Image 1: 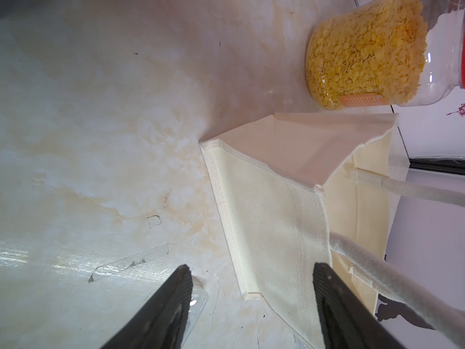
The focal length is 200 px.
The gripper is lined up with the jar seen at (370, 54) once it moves 149 millimeters right and 96 millimeters up.
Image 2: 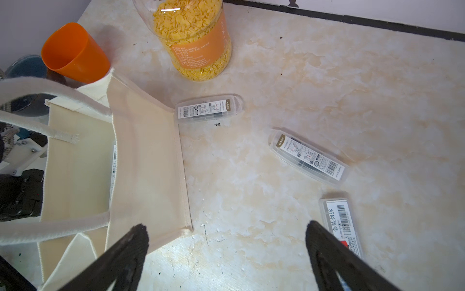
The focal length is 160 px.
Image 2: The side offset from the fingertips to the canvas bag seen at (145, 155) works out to 123 millimeters left.
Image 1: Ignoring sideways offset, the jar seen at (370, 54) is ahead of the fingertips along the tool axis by 210 millimeters.
